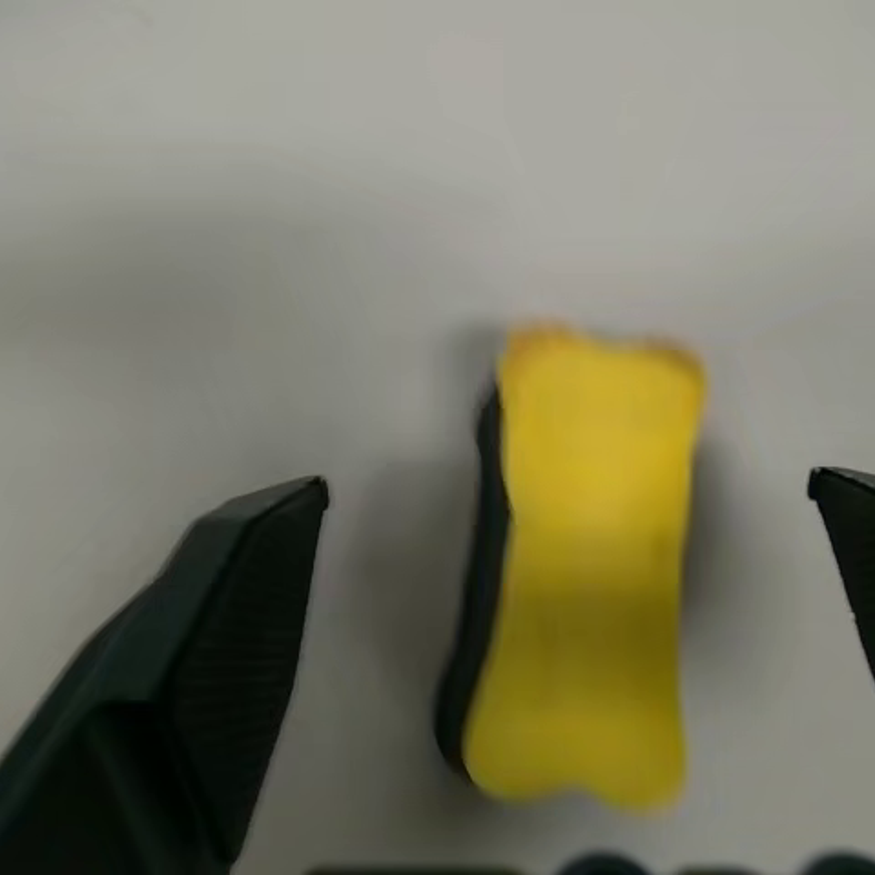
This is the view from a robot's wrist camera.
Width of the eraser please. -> Maybe 3.7 cm.
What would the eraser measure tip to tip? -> I'd put the eraser at 7.7 cm.
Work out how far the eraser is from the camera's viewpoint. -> I'd say 11.9 cm.
